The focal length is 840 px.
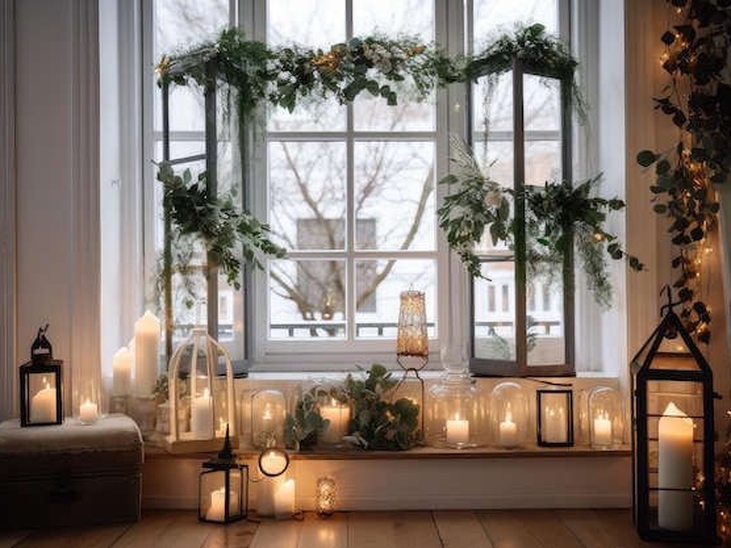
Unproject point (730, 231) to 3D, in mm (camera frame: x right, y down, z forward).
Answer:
(1286, -148, 2979)

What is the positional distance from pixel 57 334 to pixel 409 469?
1427 millimetres

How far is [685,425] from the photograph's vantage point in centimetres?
274

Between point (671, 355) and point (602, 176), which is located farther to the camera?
point (602, 176)

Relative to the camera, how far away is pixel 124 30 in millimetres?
3507

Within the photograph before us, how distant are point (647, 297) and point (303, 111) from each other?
1615mm

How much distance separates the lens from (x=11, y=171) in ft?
10.4

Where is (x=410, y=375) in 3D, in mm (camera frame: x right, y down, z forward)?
(185, 412, 3426)

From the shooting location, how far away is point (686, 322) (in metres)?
3.16

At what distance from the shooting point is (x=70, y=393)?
3179 millimetres

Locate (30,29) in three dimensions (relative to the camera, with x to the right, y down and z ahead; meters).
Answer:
(-1.27, -0.93, 3.18)

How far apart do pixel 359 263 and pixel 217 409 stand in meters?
0.91

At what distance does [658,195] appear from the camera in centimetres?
321

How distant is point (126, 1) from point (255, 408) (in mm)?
1780

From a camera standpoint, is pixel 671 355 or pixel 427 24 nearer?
pixel 671 355

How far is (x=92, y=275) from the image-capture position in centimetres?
318

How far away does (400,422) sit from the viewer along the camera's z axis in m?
3.16

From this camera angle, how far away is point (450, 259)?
3645 mm

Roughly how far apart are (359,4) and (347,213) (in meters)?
0.91

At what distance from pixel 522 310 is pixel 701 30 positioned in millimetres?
1250
